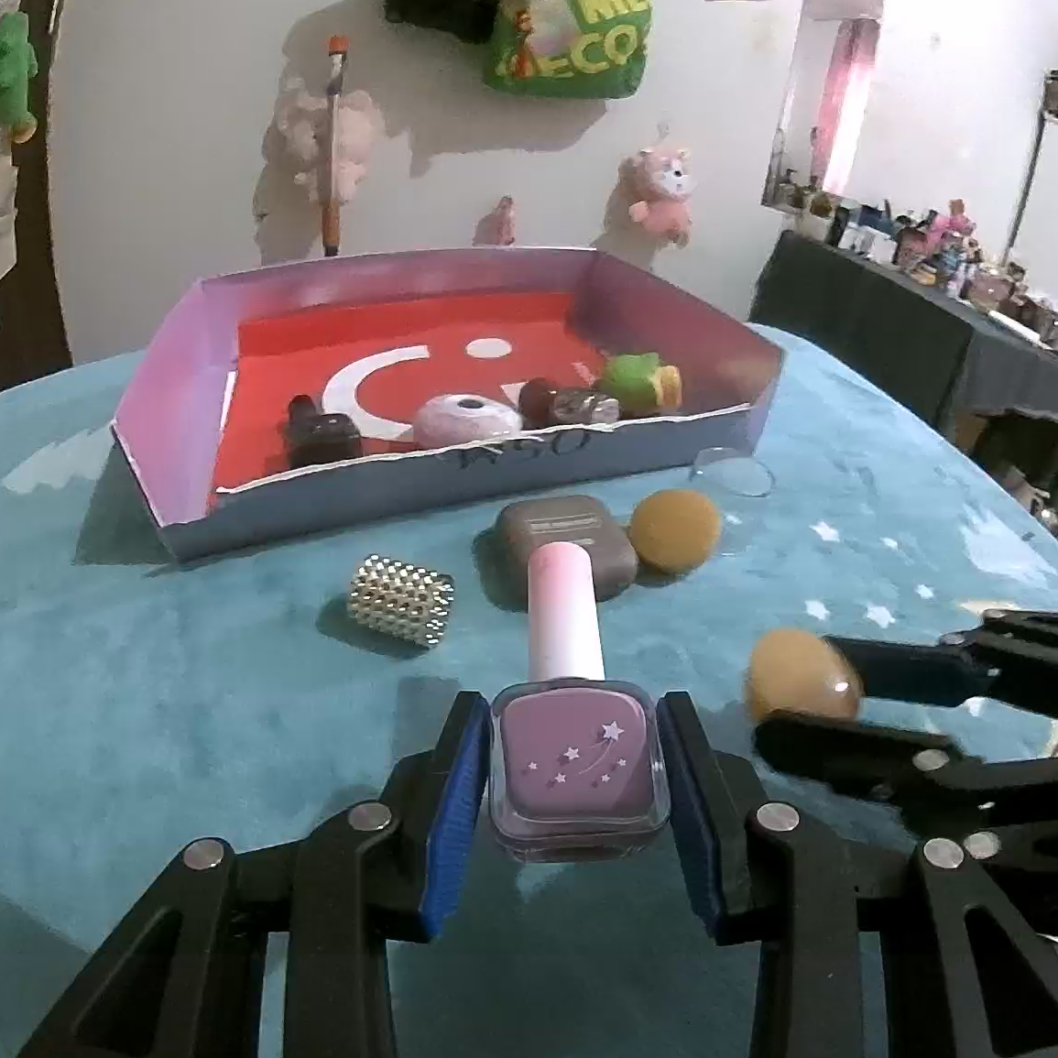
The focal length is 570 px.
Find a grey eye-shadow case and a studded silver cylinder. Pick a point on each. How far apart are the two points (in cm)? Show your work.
Grey eye-shadow case: pixel (569, 518), depth ≈ 22.1 cm
Studded silver cylinder: pixel (401, 599), depth ≈ 17.8 cm
Offset in the image plane ≈ 6.2 cm
Depth offset = 22.1 - 17.8 = 4.3 cm
Straight-line distance = √(offset in the image plane² + depth offset²) = √(6.2² + 4.3²) = 7.5 cm
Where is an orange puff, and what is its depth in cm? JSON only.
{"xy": [800, 686], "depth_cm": 14.2}
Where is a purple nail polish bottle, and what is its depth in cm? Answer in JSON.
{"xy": [575, 773], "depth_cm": 10.2}
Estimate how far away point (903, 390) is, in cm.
104.8
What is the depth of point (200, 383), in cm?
28.0
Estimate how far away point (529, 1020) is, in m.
0.105
